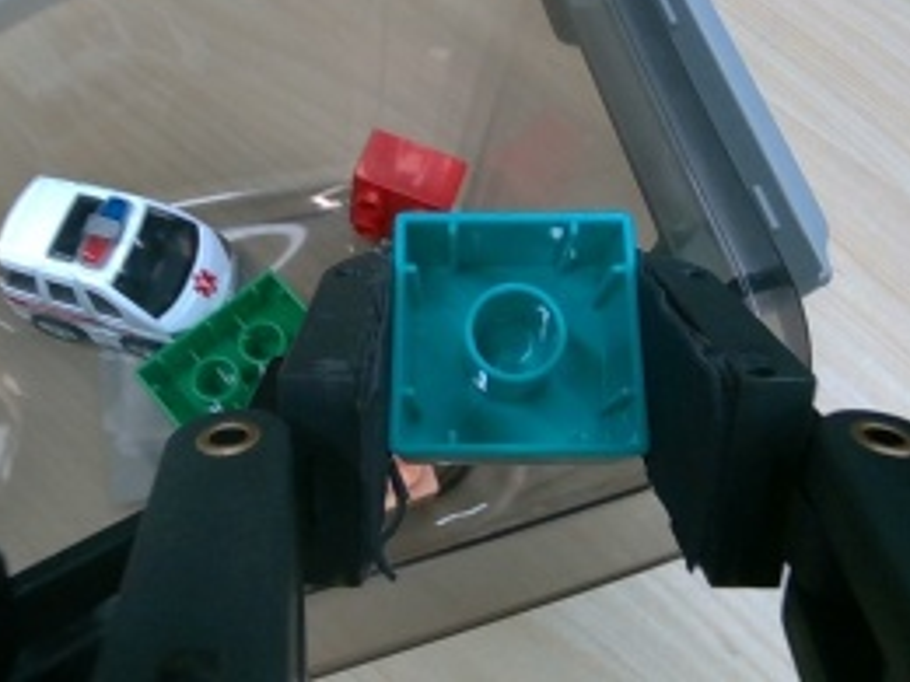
teal brick (x, y): 512,337
pixel of the red brick: 407,180
green brick (x, y): 225,347
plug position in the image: not visible
the toy car distance from viewpoint: 208 millimetres
